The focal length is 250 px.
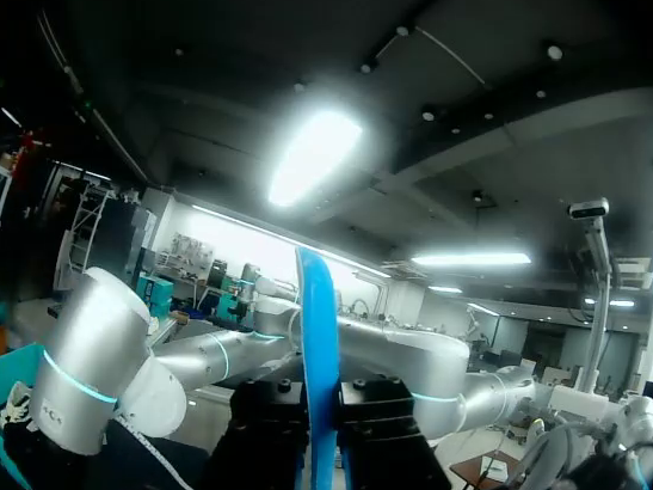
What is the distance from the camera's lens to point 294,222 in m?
3.974

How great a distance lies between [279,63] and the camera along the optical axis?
1360 mm

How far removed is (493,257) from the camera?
247.4cm

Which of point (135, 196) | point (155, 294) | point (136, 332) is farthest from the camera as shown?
point (135, 196)

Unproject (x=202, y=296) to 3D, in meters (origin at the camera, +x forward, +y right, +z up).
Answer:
(3.400, -1.862, -0.766)

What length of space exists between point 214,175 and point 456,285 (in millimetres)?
4490

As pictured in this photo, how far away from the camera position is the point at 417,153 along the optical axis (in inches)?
70.57

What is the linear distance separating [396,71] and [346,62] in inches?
12.15

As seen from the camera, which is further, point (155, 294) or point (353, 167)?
point (353, 167)

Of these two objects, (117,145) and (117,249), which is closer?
(117,249)

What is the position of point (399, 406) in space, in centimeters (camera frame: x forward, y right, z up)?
(7.0, 2.5, -5.4)

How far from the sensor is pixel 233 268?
3885 millimetres

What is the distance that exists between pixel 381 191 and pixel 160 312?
2.212 m

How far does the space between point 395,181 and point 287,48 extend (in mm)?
1407

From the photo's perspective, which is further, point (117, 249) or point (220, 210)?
point (220, 210)

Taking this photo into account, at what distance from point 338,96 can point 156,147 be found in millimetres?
2611

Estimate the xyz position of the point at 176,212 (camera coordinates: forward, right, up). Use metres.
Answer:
(3.667, -2.514, 0.579)

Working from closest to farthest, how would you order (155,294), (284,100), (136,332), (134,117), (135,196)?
(136,332) → (155,294) → (284,100) → (134,117) → (135,196)

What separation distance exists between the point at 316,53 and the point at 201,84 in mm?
1055

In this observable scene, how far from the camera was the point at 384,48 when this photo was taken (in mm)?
1067

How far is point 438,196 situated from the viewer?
2324 millimetres

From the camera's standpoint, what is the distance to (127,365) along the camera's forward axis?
150 mm

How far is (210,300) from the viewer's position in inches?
133.05
